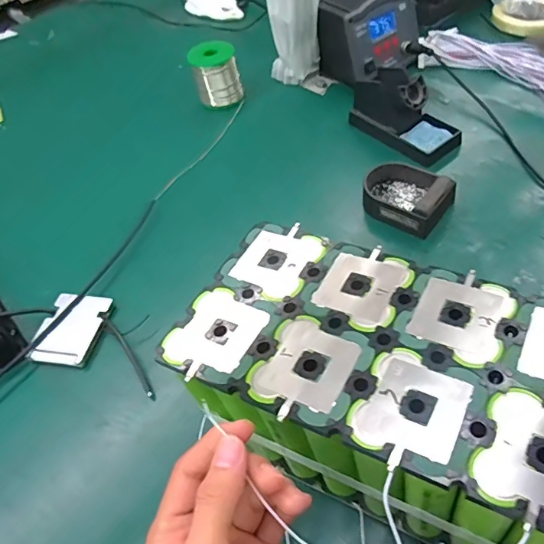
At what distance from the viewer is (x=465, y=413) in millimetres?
240

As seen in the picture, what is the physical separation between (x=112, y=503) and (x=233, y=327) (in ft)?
0.690

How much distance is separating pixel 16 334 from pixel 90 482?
197mm

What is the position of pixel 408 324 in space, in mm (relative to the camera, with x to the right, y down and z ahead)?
(87, 34, 286)

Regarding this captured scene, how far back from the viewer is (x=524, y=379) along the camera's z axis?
0.246 m

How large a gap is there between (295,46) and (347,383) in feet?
1.994

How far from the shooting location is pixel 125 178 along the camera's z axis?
80.1cm

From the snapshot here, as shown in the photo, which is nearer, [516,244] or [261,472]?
[261,472]

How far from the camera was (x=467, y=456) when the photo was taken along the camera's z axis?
0.738 feet

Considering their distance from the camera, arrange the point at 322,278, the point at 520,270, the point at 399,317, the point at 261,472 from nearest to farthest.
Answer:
1. the point at 261,472
2. the point at 399,317
3. the point at 322,278
4. the point at 520,270

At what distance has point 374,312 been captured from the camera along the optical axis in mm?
299

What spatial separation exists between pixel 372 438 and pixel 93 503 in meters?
0.281

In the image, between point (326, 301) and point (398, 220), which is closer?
point (326, 301)

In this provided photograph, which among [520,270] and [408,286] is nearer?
[408,286]

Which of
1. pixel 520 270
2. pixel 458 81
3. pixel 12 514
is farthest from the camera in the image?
pixel 458 81

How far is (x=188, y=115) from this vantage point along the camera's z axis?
32.24 inches

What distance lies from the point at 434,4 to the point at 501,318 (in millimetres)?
769

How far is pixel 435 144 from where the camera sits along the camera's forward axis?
60.4cm

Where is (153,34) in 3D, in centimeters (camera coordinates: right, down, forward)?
(-20.4, -42.2, 91.9)

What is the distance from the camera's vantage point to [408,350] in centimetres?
27.4

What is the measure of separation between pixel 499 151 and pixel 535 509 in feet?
1.692

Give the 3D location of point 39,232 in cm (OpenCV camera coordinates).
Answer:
(-33.5, -5.4, 75.0)

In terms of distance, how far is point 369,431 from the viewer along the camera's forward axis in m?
0.247
